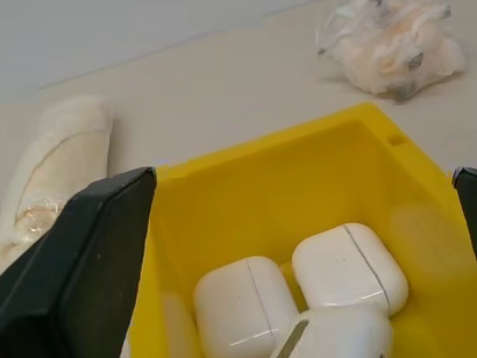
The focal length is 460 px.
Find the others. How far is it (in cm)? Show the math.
Pixel: (235, 314)
Edges: (199, 332), (292, 297)
Apparent size = sqrt((292 - 199)**2 + (332 - 297)**2) = 99 px
Actual size ~ 4.2 cm
Distance = focal length * actual size / apparent size = 460 * 4.2 / 99 = 19.5 cm
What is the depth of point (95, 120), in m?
0.364
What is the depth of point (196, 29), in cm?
49.5
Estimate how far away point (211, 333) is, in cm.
18.7
